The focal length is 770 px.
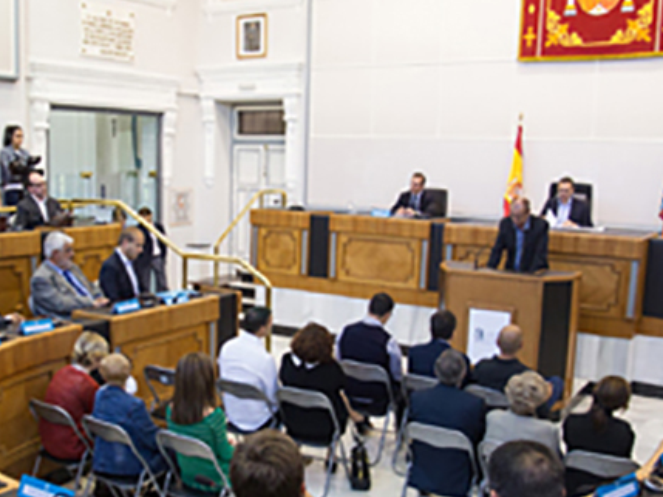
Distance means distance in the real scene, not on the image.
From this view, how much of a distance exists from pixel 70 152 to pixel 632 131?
7.06 meters

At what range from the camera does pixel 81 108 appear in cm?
1022

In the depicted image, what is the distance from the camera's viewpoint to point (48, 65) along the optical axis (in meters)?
9.44

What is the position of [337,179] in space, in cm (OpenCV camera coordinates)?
(7, -96, 1084)

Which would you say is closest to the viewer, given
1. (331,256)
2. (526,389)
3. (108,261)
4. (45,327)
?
(526,389)

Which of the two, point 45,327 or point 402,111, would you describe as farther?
point 402,111

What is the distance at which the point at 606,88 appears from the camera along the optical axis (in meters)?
9.18

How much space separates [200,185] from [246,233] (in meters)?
1.07

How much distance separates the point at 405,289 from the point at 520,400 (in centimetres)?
467

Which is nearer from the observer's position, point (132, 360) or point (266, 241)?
point (132, 360)

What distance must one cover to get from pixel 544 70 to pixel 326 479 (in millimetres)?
6490

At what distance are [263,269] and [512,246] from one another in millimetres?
3420

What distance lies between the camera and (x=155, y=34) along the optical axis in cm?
1110

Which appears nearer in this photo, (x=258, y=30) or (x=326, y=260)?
(x=326, y=260)

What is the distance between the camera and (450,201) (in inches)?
398

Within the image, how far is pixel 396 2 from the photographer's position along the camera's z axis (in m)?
10.2

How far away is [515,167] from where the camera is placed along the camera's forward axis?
941 cm

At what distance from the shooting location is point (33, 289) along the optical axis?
530cm

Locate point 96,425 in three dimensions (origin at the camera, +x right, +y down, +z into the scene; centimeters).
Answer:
(-111, 84, 351)

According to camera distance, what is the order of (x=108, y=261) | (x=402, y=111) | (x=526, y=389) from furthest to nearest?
(x=402, y=111) → (x=108, y=261) → (x=526, y=389)

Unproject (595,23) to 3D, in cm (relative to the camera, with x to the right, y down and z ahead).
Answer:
(296, -254, 911)

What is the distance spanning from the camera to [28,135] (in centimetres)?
928

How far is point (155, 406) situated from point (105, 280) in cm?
135
